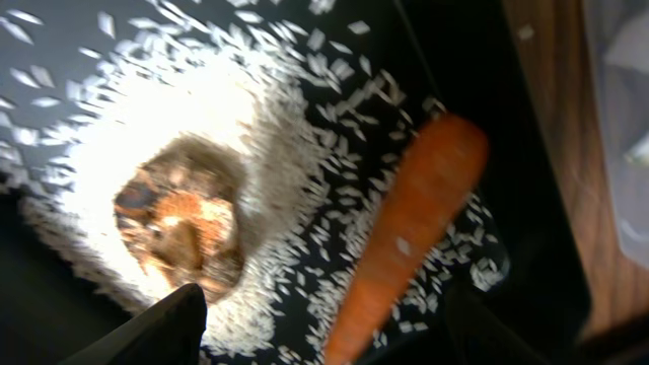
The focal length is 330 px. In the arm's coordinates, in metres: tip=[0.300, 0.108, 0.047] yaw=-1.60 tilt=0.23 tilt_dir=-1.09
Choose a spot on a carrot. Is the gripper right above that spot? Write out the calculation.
Carrot: pixel (444, 157)
Where the gripper would land: (300, 219)
Offset right in the picture ~ 0.048 m
Offset up in the picture ~ 0.032 m
Picture right, in the arm's axes = (cos(yaw), sin(yaw)) = (cos(-1.60), sin(-1.60)) = (-0.029, -1.000)
Picture up, in the arm's axes = (-sin(yaw), cos(yaw)) = (1.000, -0.029)
Move = offset right * picture right + offset up * picture up = 0.048 * (-0.029, -1.000) + 0.032 * (1.000, -0.029) = (0.031, -0.049) m
Goal = tip + move = (0.300, 0.108) + (0.031, -0.049) = (0.331, 0.059) m
Distance to move = sqrt(0.031**2 + (-0.049)**2) = 0.058 m
Lined up (within 0.02 m)? 0.058 >= 0.02, so no
